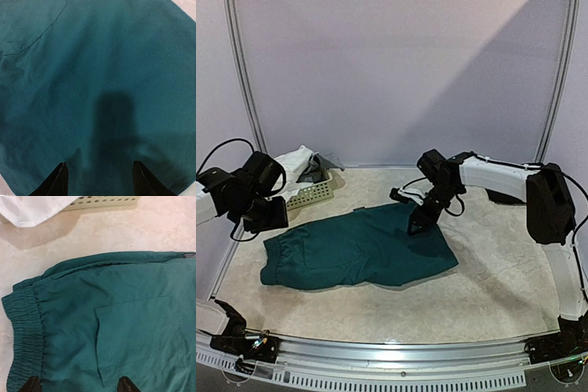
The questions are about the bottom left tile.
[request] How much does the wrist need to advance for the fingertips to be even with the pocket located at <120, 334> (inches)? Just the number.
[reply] 6
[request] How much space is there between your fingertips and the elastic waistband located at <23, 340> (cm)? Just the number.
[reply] 17
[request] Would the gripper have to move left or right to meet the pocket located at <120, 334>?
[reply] right
